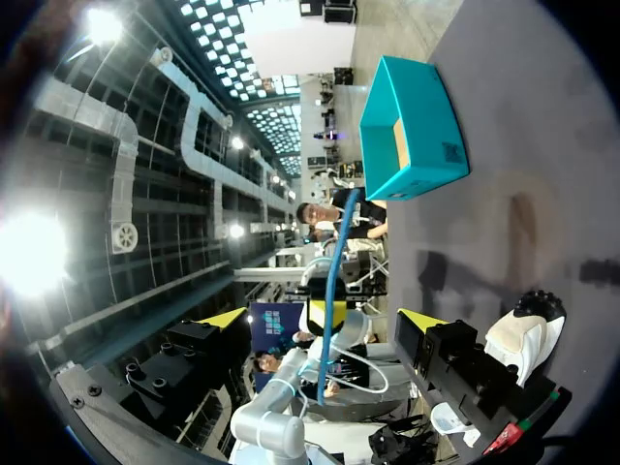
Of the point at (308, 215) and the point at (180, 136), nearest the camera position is the point at (308, 215).
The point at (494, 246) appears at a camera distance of 0.26 metres.
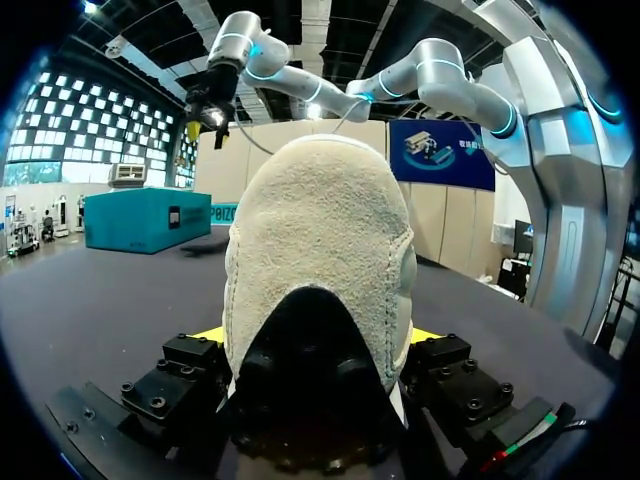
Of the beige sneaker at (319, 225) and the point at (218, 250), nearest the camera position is the beige sneaker at (319, 225).
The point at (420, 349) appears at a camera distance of 0.07 metres.
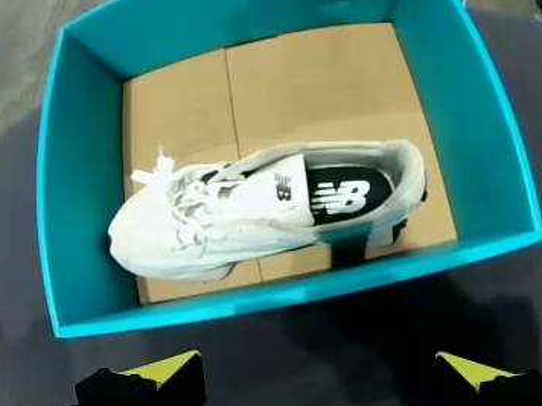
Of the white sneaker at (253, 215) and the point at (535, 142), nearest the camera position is the white sneaker at (253, 215).
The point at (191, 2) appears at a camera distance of 0.28 metres.
